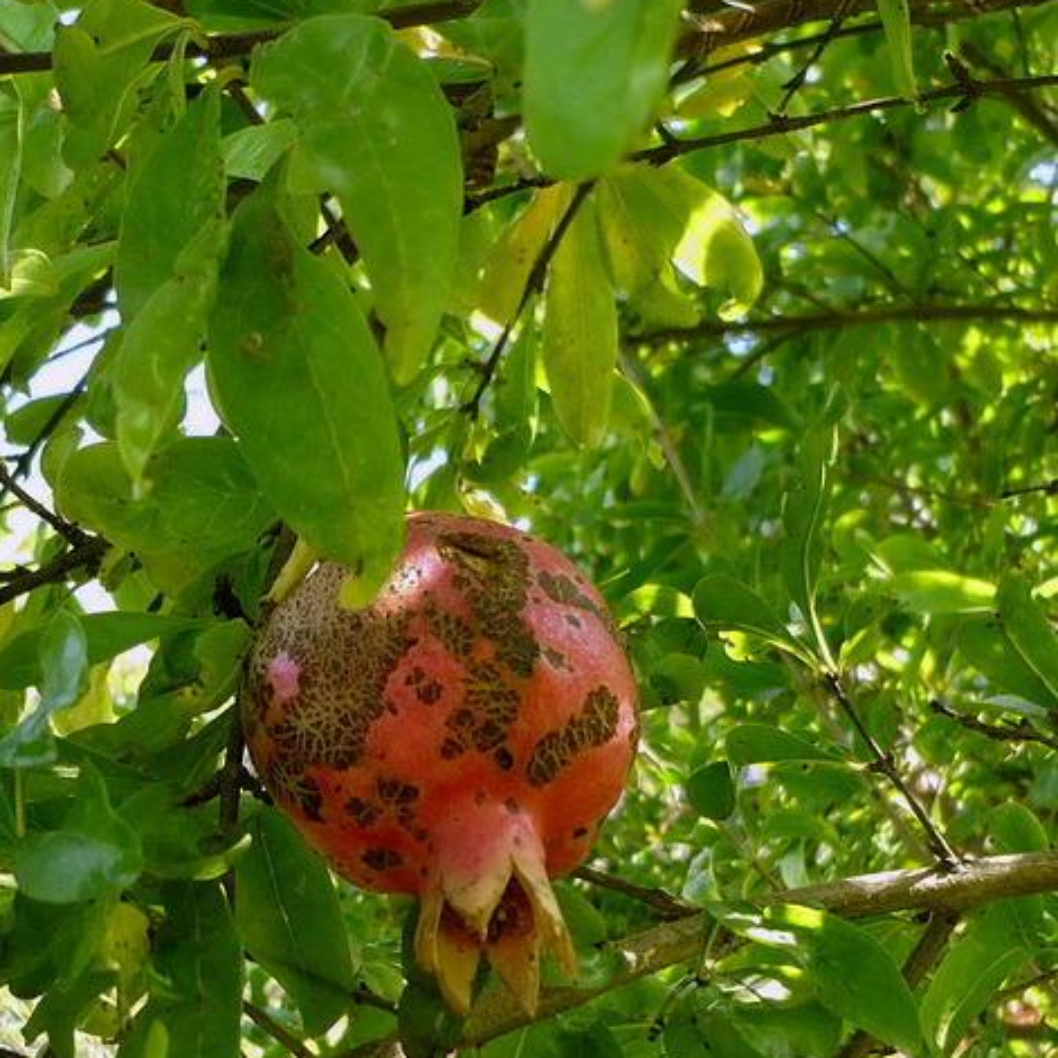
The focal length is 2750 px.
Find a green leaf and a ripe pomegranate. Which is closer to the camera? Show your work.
Green leaf: at (306, 396), depth ≈ 48.3 cm
Ripe pomegranate: at (450, 735), depth ≈ 55.1 cm
Comparison: 48.3 < 55.1
Closer to the camera: green leaf
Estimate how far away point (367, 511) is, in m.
0.481
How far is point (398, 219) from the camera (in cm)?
46.9
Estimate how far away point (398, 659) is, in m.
0.552
